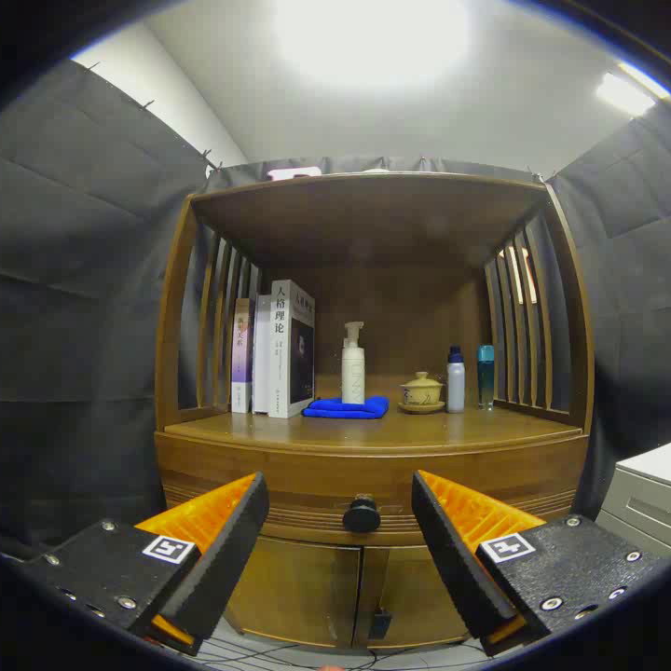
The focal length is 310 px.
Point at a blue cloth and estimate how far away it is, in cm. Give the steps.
Position in the image: (327, 406)
Edges: (307, 407), (388, 407)
Size in pixels = 388 - 307 = 81 px
Actual size ≈ 14.0 cm
Depth = focal length × actual size / size in pixels = 310 × 14.0 / 81 = 53.6 cm
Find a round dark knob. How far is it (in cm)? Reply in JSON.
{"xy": [361, 518], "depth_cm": 24.3}
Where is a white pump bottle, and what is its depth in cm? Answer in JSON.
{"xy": [352, 352], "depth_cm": 56.6}
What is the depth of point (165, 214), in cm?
103.1
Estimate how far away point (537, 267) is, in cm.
39.6
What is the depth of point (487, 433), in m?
0.342
